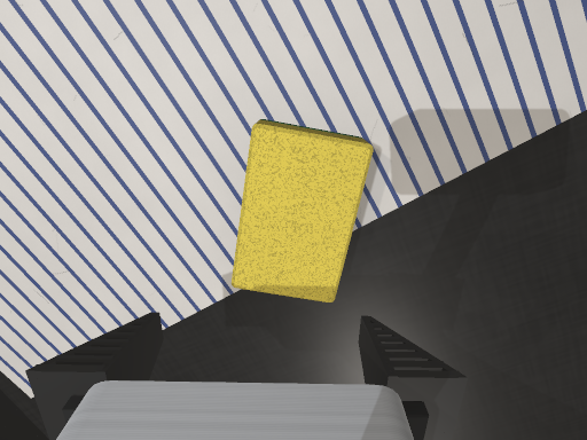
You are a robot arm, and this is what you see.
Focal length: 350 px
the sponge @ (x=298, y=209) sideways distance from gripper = Right 17 millimetres.
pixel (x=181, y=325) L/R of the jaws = Left.
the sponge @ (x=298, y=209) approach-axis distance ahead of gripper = 55 millimetres.
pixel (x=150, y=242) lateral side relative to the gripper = Left.
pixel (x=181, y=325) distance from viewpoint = 263 millimetres.
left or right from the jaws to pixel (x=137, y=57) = Left.
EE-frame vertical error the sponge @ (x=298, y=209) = Up 36 millimetres.
